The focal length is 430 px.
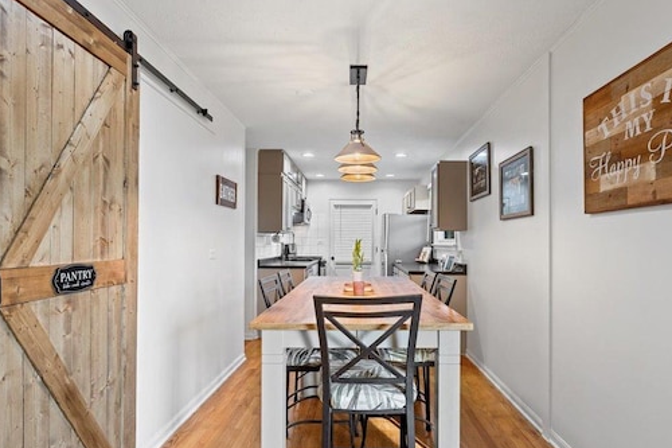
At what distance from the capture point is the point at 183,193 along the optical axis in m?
3.00

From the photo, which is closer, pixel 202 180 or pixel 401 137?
pixel 202 180

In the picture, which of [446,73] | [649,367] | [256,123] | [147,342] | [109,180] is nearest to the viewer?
[649,367]

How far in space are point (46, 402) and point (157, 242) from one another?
1.11 m

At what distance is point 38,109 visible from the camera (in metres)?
1.64

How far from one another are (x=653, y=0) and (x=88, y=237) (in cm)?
260

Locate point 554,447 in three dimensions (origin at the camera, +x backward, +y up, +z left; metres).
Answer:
(-2.47, -1.32, -1.30)

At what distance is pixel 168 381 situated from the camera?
8.97 ft

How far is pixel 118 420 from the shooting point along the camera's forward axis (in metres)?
2.12

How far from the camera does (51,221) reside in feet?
5.57

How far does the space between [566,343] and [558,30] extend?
5.91 feet

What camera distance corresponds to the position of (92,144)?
194cm

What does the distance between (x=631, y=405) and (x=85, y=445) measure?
2.40m

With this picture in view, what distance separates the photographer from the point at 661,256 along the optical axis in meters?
1.66

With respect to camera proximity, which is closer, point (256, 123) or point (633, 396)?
point (633, 396)

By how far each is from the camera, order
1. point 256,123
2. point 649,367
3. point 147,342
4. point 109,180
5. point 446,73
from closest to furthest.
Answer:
point 649,367
point 109,180
point 147,342
point 446,73
point 256,123

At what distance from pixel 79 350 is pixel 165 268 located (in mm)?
919

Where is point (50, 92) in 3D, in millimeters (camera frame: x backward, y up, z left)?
(-1704, 509, 1103)

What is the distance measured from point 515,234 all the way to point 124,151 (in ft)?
8.97

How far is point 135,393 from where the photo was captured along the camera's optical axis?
7.49ft

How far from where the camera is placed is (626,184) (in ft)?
6.03

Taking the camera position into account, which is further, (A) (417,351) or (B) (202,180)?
(B) (202,180)

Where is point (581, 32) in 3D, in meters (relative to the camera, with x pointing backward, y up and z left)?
(-2.31, 1.04, -1.34)
